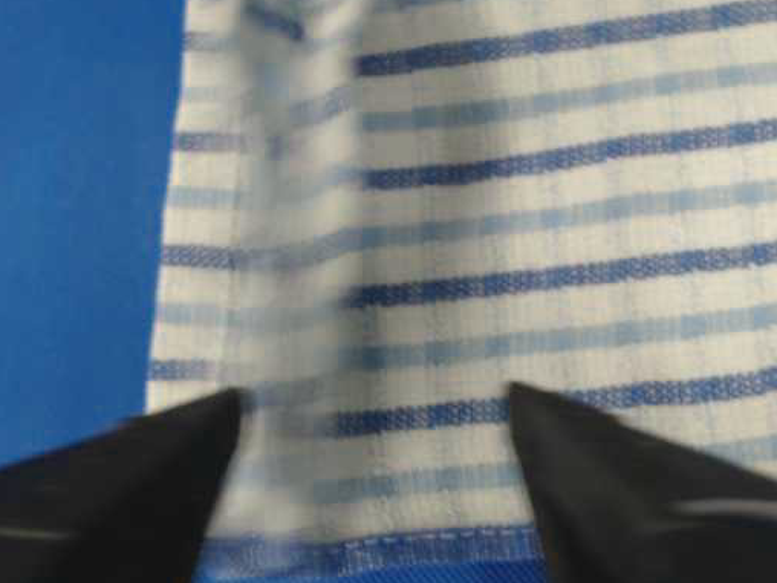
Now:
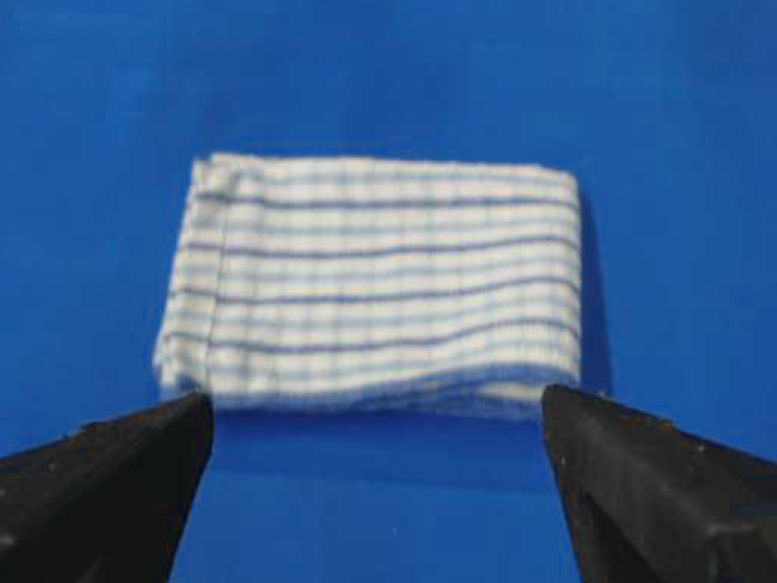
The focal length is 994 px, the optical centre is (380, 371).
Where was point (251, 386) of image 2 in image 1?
[346, 526]
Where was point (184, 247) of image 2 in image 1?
[169, 200]
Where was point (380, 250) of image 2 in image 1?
[569, 159]
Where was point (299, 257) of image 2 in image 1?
[402, 192]
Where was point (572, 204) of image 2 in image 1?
out of view
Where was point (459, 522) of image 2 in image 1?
out of view
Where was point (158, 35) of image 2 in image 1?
out of view
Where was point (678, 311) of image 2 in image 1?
out of view
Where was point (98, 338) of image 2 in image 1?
[41, 404]
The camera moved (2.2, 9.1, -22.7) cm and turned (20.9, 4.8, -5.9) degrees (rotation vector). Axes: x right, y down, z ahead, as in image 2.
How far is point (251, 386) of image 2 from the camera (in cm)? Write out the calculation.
Same point in image 1: (346, 526)
Lens distortion: small
With the camera's turn undone = (346, 526) rotated by (-20.9, -4.8, 5.9) degrees = (212, 932)
Shift in y = 932 − 386 = 546 px
Pixels from centre = 932 − 371 = 561 px
Depth = (focal length × move down − pixels from centre × move ahead) ÷ shift = (994 × 9.1 − 561 × (-22.7)) ÷ 546 = (9045.4 − (-12734.7)) ÷ 546 = 21780.1 ÷ 546 = 39.9 cm
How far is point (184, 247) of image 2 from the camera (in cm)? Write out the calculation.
Same point in image 1: (169, 200)
Lens distortion: small
With the camera's turn undone = (169, 200) rotated by (-20.9, -4.8, 5.9) degrees = (80, 541)
Shift in y = 541 − 247 = 294 px
Pixels from centre = 541 − 371 = 170 px
Depth = (focal length × move down − pixels from centre × move ahead) ÷ shift = (994 × 9.1 − 170 × (-22.7)) ÷ 294 = (9045.4 − (-3859)) ÷ 294 = 12904.4 ÷ 294 = 43.9 cm
